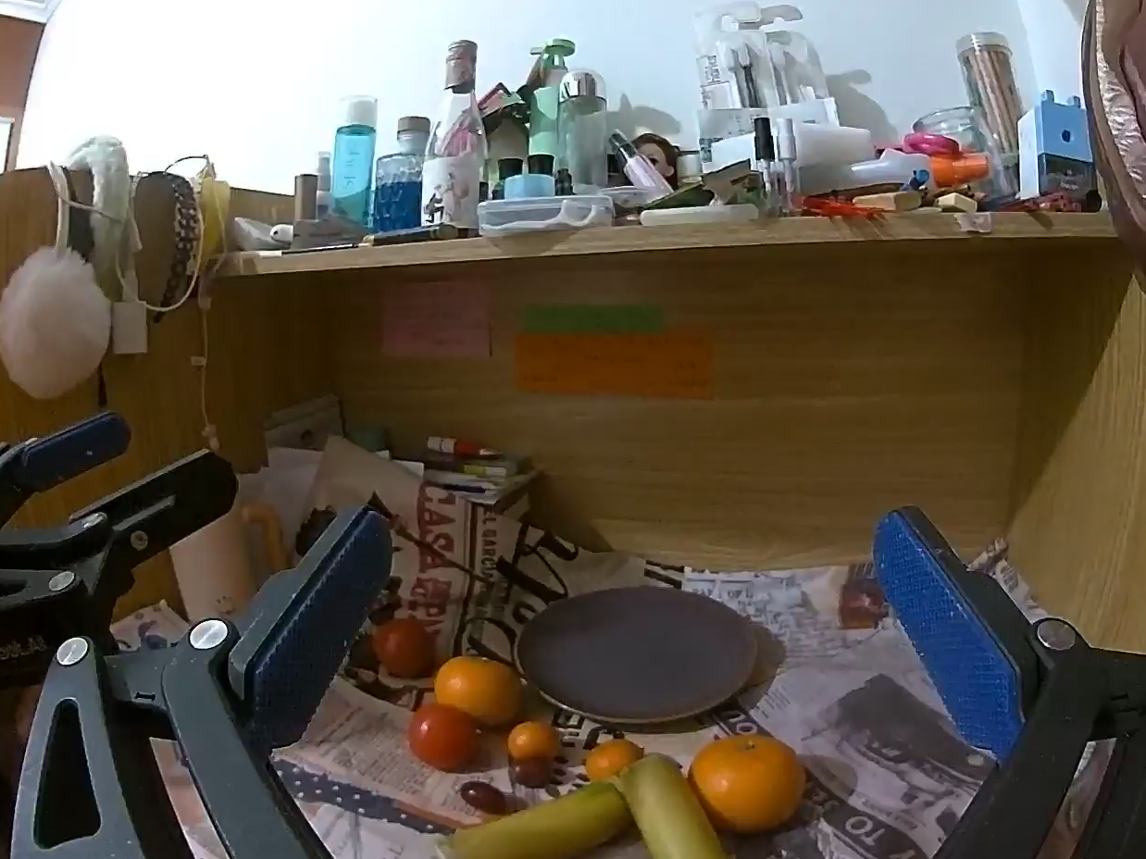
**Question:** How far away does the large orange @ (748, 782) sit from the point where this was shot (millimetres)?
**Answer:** ~227 mm.

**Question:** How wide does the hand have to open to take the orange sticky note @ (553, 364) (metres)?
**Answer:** ~0.060 m.

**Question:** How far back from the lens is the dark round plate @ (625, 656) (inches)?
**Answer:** ~16.3 in.

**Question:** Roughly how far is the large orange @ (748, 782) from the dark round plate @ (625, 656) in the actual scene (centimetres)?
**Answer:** ~20.1 cm.

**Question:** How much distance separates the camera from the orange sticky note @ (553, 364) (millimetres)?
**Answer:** ~576 mm.

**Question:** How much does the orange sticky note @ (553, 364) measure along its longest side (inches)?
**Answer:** ~7.9 in.

